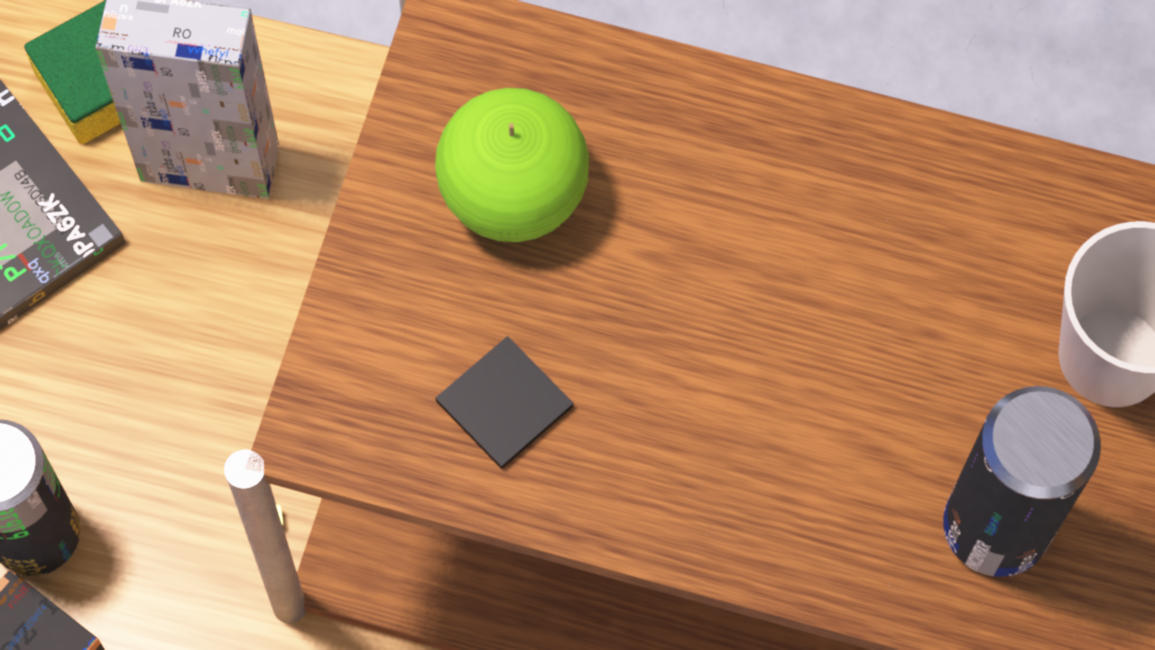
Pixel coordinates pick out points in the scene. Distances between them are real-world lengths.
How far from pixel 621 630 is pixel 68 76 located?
0.48 metres

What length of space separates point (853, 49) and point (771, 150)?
3.814 feet

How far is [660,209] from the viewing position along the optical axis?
4.533 feet

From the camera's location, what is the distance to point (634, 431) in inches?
52.67

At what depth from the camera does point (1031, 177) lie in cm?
139.1

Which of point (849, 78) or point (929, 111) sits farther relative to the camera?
point (849, 78)

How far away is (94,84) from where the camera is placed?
1648 mm

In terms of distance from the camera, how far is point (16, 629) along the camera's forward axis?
1.53m

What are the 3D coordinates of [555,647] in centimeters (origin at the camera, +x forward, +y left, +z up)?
(154.7, 1.3, -18.5)

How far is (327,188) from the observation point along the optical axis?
5.463 ft

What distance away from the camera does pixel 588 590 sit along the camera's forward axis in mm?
1560

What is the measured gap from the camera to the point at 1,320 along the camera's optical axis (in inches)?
63.76

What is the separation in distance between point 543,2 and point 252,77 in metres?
1.03

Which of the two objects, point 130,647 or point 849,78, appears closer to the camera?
point 130,647

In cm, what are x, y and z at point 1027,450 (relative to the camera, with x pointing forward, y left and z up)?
(119.6, -20.0, -5.6)

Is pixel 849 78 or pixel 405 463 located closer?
pixel 405 463

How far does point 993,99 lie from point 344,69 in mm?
982
